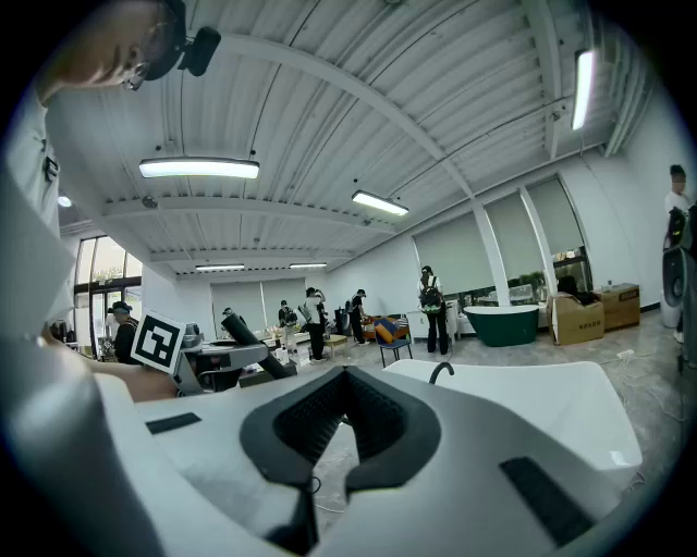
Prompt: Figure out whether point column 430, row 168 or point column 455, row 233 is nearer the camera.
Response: point column 430, row 168

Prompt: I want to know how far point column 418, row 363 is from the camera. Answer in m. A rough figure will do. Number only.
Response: 1.2

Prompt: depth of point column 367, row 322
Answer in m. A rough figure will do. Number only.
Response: 4.1

